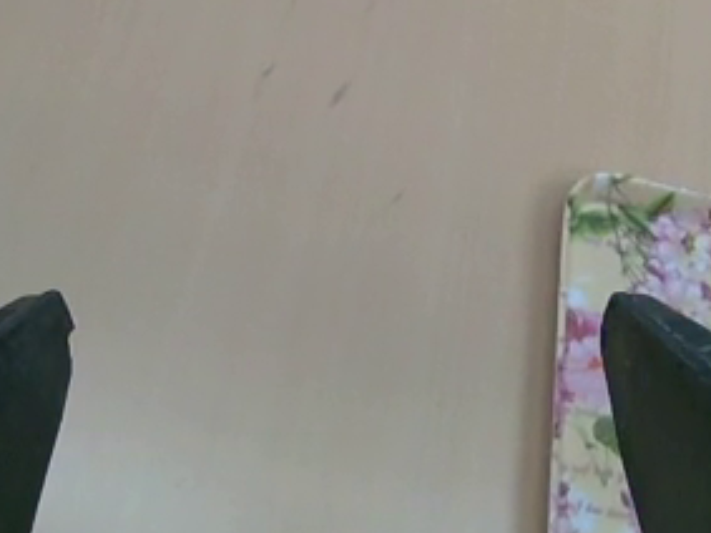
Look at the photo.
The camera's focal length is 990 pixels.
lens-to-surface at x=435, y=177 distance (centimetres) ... 43.6
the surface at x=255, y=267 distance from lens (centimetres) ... 40.3
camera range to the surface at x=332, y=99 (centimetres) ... 43.6
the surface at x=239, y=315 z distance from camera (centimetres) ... 39.6
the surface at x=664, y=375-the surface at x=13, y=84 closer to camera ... surface at x=664, y=375
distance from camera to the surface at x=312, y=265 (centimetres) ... 40.9
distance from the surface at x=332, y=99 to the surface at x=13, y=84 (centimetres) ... 13.5
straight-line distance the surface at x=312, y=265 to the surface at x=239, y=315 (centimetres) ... 3.7
